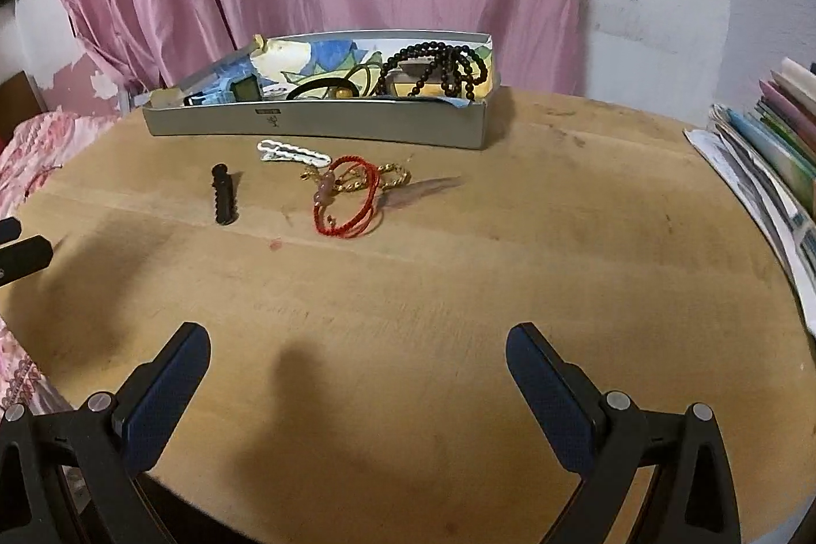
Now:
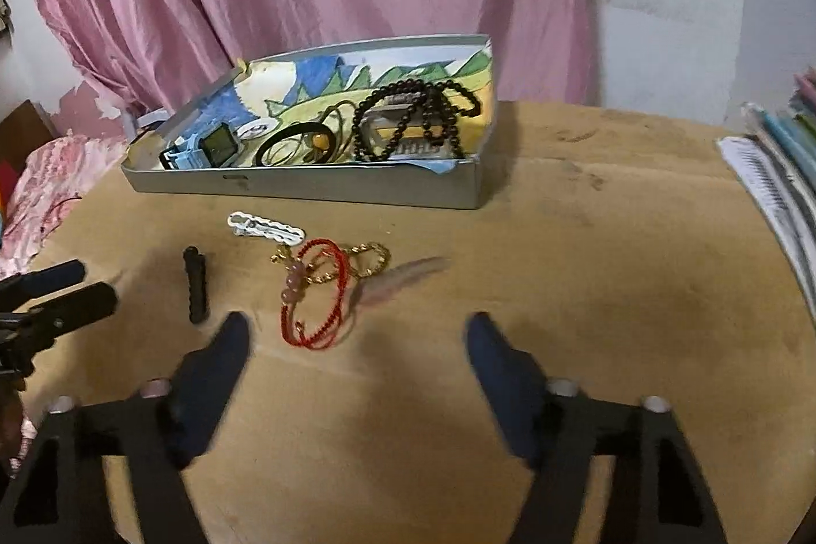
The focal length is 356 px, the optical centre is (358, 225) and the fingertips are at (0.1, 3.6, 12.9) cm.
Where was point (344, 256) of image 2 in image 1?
[374, 169]
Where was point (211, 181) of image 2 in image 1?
[241, 115]
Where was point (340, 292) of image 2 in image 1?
[371, 195]
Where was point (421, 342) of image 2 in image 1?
[442, 234]
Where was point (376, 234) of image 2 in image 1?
[397, 161]
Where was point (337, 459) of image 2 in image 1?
[370, 324]
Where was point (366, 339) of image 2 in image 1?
[393, 230]
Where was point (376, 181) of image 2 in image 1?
[401, 117]
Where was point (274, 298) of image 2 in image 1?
[305, 201]
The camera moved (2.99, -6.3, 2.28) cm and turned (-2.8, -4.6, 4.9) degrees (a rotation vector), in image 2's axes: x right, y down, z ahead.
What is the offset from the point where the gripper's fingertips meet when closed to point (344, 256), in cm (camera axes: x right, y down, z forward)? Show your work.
In image 1: (374, 169)
Lens distortion: small
Without the rotation = (374, 169) rotated by (2.8, 4.6, -4.9) degrees = (397, 148)
Shift in y = 148 - 256 = -108 px
Pixels from centre = 148 - 225 = -77 px
Depth = (focal length · move down - pixels from centre · move ahead) / shift = (356 · (-6.3) - (-77) · 2.28) / (-108) = (-2242.8 - (-175.56)) / (-108) = -2067.24 / (-108) = 19.1 cm
Right of the camera = (x - centre x) · depth / focal length = (344 - 358) · 19.1 / 356 = -0.8 cm
Down from the camera = (y - centre y) · depth / focal length = (256 - 225) · 19.1 / 356 = 1.7 cm
From the fingertips = (right, down, depth) - fingertips = (-0.8, 1.7, 19.1) - (0.1, 3.6, 12.9) = (-0.9, -1.9, 6.2) cm
Would closing now pinch that exact spot? no
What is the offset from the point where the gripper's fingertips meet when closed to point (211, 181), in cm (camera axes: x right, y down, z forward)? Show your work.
In image 1: (241, 115)
Lens distortion: small
Without the rotation = (241, 115) rotated by (2.8, 4.6, -4.9) degrees = (261, 108)
Shift in y = 108 - 181 = -73 px
Pixels from centre = 108 - 225 = -117 px
Depth = (focal length · move down - pixels from centre · move ahead) / shift = (356 · (-6.3) - (-117) · 2.28) / (-73) = (-2242.8 - (-266.76)) / (-73) = -1976.04 / (-73) = 27.1 cm
Right of the camera ≈ -12.0 cm
Down from the camera ≈ -3.6 cm
From the fingertips = (right, down, depth) - fingertips = (-12.0, -3.6, 27.1) - (0.1, 3.6, 12.9) = (-12.1, -7.2, 14.2) cm
Would closing now pinch that exact spot? no
